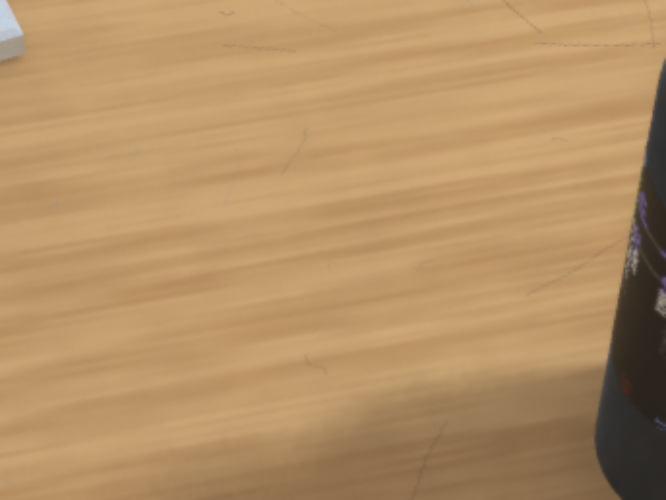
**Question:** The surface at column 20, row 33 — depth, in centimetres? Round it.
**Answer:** roughly 80 centimetres

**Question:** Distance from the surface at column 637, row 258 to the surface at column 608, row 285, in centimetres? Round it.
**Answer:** roughly 11 centimetres

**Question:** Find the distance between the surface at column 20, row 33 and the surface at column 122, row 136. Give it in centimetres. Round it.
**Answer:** roughly 4 centimetres

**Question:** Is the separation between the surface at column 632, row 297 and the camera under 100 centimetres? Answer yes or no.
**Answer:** yes

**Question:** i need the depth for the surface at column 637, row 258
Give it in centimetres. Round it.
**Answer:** roughly 66 centimetres

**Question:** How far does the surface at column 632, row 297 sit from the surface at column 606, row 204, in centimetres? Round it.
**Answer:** roughly 12 centimetres

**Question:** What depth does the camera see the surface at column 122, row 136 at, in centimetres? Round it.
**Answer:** roughly 79 centimetres

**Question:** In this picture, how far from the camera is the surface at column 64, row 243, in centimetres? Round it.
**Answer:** roughly 77 centimetres

